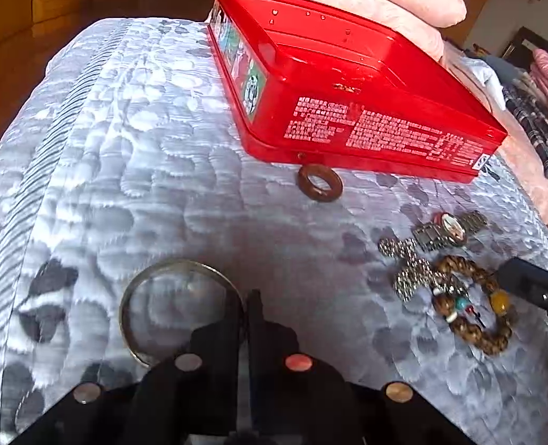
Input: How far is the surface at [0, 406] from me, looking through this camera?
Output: 70 mm.
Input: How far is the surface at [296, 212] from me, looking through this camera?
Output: 182 mm.
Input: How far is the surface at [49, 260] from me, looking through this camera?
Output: 115 mm.
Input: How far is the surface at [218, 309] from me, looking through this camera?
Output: 130 mm.
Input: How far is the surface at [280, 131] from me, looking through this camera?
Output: 183 mm.
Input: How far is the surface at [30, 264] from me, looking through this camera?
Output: 110 mm.
